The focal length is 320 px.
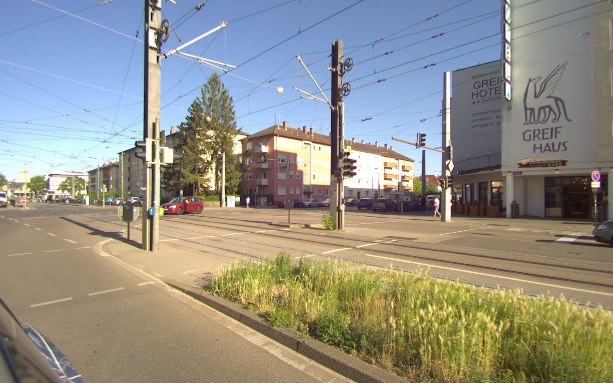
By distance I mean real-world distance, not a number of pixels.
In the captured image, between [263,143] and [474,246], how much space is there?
1924 inches

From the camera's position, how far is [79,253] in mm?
8328

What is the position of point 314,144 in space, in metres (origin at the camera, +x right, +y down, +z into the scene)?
(2.58, -8.63, 61.93)

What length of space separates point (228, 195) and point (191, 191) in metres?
7.15

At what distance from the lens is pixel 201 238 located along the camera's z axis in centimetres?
1160

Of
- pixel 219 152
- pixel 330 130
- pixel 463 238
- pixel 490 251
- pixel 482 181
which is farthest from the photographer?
pixel 219 152

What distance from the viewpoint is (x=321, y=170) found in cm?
6319

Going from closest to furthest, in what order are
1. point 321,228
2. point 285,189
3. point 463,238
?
1. point 463,238
2. point 321,228
3. point 285,189

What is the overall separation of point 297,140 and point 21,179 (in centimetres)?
4048

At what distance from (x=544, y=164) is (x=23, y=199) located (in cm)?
5367

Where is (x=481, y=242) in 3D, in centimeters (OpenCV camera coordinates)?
(595, 166, 1056)

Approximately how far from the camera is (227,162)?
4963cm

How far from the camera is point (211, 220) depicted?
21223mm

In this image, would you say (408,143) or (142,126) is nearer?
(142,126)

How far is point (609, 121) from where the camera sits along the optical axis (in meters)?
19.1

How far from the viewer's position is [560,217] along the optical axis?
23.2m

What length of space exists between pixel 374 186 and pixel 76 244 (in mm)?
71403

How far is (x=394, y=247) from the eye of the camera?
31.4 feet

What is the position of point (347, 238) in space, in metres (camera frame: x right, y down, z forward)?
(1.69, 1.72, 11.76)

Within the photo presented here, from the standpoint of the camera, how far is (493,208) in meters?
24.2

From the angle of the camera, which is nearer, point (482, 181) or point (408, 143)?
point (408, 143)

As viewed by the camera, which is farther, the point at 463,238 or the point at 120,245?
the point at 463,238

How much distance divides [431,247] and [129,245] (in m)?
9.15
